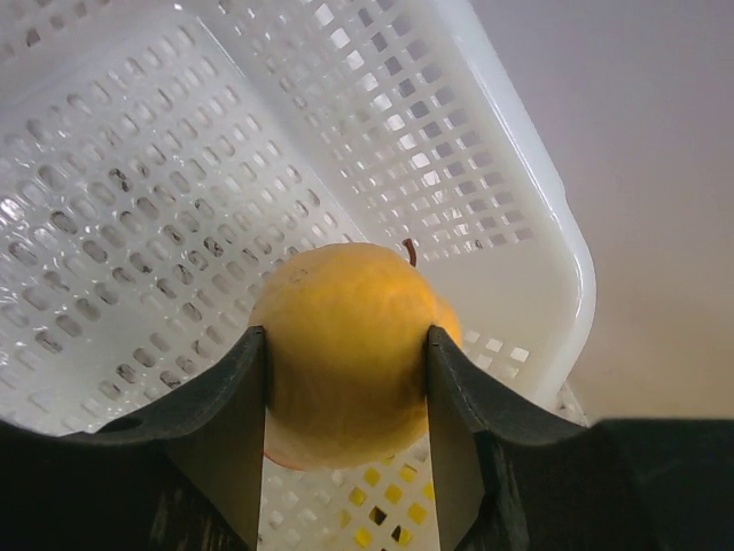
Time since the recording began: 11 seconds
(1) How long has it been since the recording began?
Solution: 11 seconds
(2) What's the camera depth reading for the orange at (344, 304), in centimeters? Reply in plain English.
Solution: The distance between the camera and the orange at (344, 304) comes out to 12.9 centimetres.
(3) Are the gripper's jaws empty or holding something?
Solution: holding something
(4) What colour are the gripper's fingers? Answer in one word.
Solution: black
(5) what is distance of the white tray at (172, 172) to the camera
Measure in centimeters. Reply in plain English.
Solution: In camera coordinates, the white tray at (172, 172) has a depth of 20.4 centimetres.
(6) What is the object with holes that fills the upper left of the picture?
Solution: a plastic basket
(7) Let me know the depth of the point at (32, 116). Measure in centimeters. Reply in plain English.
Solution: The point at (32, 116) appears at a camera distance of 17.6 centimetres.
